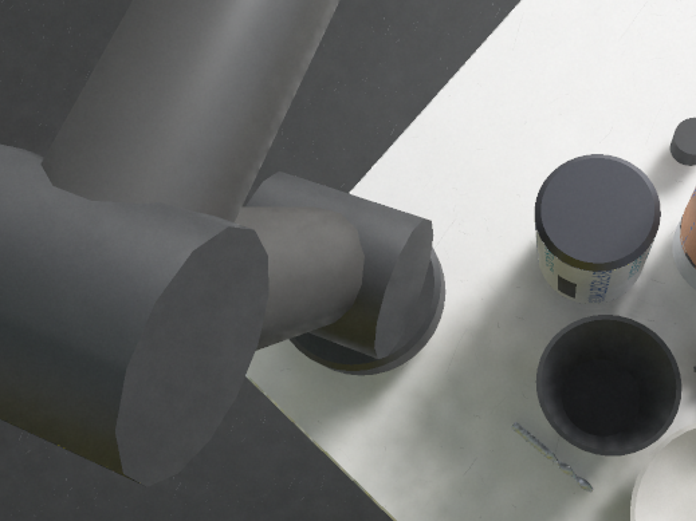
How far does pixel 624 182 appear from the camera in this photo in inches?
20.29

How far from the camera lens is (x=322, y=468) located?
152.1 centimetres

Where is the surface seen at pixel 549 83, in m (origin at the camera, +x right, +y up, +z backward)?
(0.154, 0.135, -0.657)

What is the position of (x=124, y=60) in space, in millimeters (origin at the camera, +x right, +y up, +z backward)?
(-79, 70, -307)

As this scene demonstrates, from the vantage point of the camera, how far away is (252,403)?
1.578 meters

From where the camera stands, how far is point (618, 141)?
0.634 meters

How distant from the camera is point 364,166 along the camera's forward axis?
5.380 ft

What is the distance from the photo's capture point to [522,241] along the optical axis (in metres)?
0.633

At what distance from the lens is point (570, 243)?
514mm

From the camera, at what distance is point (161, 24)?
30.9 centimetres

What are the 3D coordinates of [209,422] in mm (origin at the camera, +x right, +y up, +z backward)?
(-51, -60, -325)

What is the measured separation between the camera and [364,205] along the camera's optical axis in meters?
0.534
